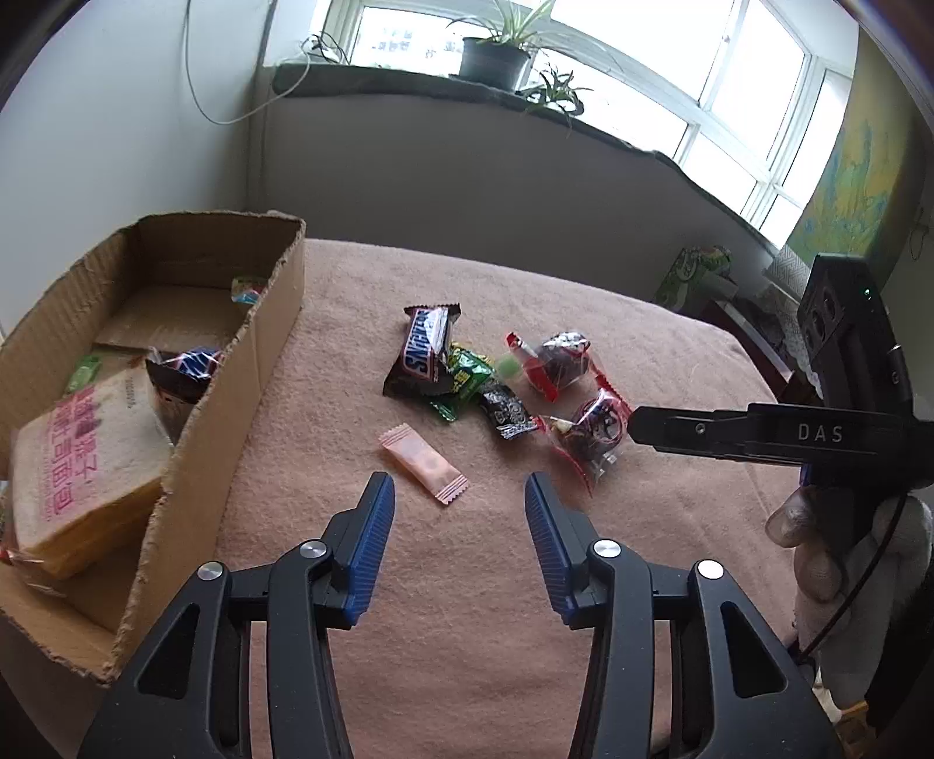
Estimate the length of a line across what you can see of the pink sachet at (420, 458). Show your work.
True span ≈ 4.9 cm
Opposite edges: (390, 429), (457, 494)
Span in pixels = √((457 − 390)² + (494 − 429)²) = 93 px
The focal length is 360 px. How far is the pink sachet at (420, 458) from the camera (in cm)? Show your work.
Distance from the camera = focal length × true span ÷ span in pixels = 360 × 4.9 ÷ 93 = 19.0 cm
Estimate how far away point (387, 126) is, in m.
0.55
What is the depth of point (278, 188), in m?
0.60
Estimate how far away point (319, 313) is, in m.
0.24
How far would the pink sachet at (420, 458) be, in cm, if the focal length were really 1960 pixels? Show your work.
Distance from the camera = focal length × true span ÷ span in pixels = 1960 × 4.9 ÷ 93 = 103.3 cm
